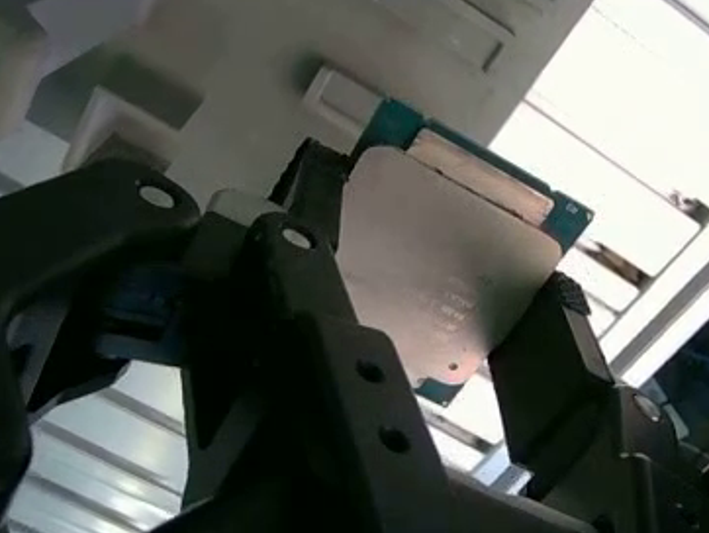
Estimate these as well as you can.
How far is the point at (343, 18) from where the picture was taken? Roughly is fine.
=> About 298 mm.
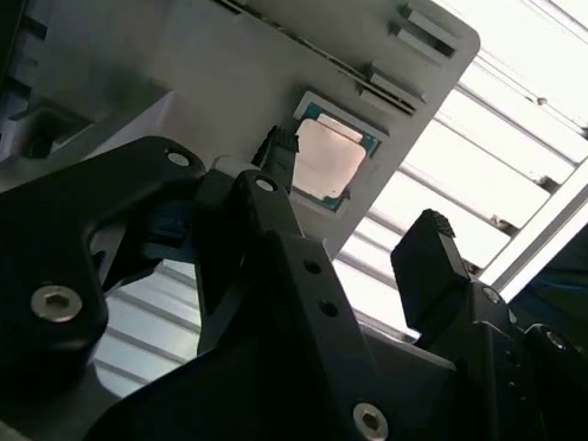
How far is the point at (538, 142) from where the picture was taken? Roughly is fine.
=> About 288 mm.
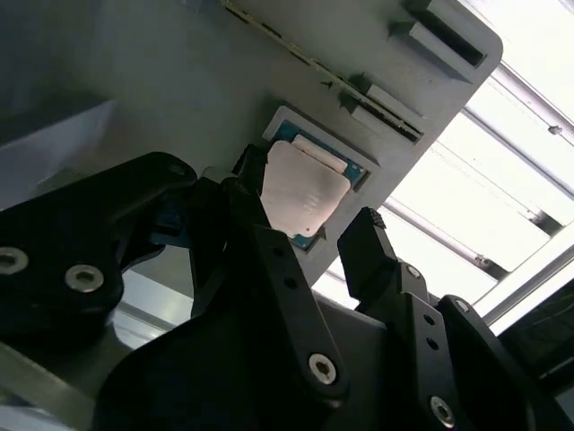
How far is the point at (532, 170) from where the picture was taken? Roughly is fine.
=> About 190 mm.
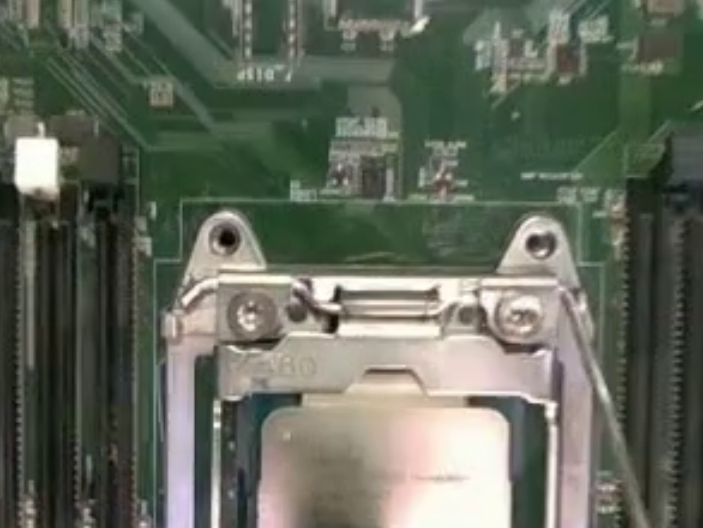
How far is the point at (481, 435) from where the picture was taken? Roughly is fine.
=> About 168 mm.
